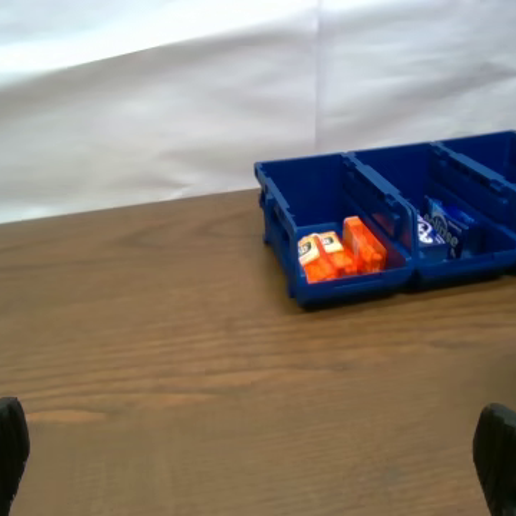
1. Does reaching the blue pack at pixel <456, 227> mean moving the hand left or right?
right
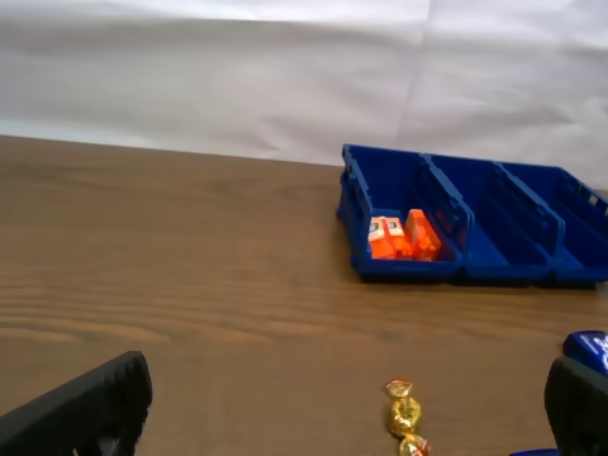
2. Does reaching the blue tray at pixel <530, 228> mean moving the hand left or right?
right
